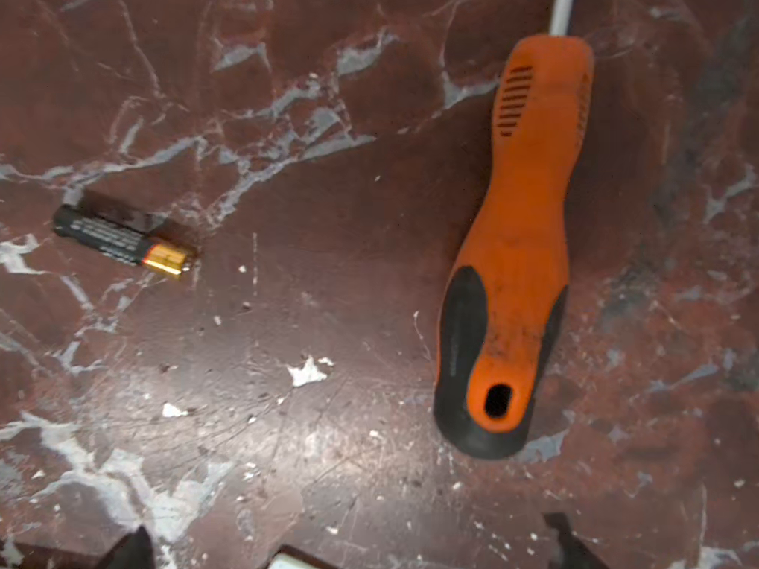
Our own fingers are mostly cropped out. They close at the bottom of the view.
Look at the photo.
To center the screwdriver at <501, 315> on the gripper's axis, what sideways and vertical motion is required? 41 mm right, then 23 mm up
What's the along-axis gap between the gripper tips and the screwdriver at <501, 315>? about 44 mm
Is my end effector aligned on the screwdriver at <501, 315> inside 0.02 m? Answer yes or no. no
